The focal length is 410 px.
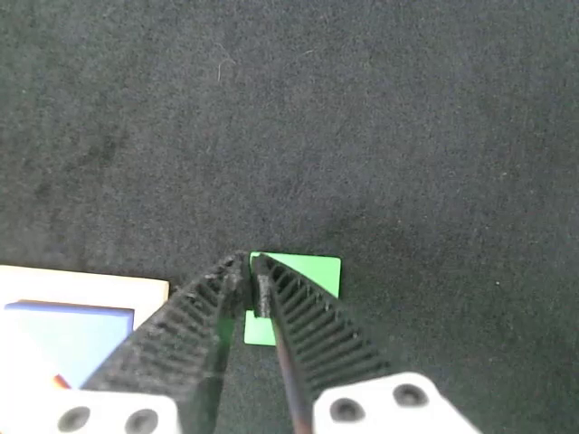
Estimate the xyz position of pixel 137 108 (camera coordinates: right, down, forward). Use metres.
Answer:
(-0.059, -0.042, 0.166)

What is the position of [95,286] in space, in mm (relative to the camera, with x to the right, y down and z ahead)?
(-74, 29, 161)

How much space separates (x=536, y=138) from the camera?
17.8 centimetres

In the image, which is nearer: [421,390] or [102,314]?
[421,390]

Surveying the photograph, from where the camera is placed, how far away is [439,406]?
0.07m

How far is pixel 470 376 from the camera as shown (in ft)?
0.57

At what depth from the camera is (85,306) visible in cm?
16.1

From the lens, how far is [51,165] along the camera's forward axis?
0.16 metres

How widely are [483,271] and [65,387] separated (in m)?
0.17

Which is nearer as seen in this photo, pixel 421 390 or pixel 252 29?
pixel 421 390

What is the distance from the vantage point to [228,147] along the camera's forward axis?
16.8 cm

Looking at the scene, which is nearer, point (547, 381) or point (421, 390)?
point (421, 390)

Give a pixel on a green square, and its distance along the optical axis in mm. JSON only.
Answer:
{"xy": [324, 273], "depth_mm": 167}

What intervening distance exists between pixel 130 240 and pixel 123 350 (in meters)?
0.08

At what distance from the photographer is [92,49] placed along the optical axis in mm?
165

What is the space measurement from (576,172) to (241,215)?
0.481ft

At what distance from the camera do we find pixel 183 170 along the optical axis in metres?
0.17

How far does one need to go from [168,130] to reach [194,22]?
0.149 feet
